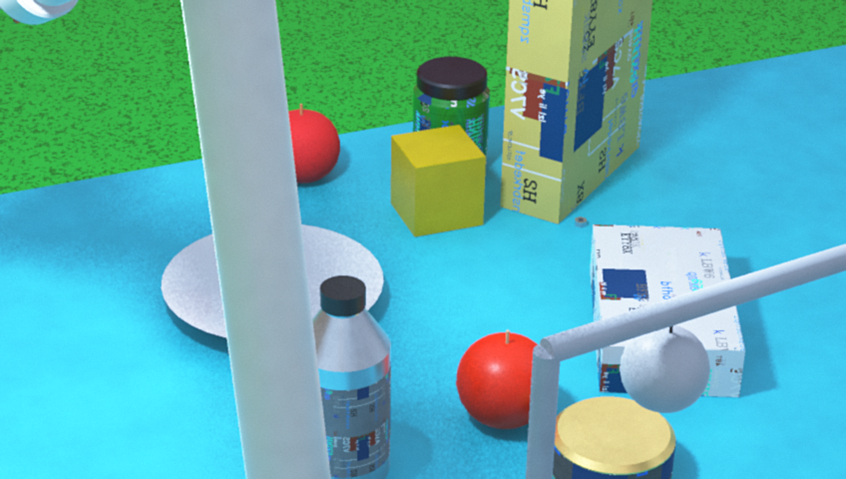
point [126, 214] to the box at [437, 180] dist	0.27 meters.
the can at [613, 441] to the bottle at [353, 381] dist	0.19 meters.
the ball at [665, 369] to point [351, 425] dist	0.38 meters.
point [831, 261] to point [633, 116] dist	0.74 meters.
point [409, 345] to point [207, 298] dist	0.17 meters.
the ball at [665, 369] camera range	0.83 meters.
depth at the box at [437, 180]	1.47 meters.
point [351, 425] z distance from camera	1.17 meters.
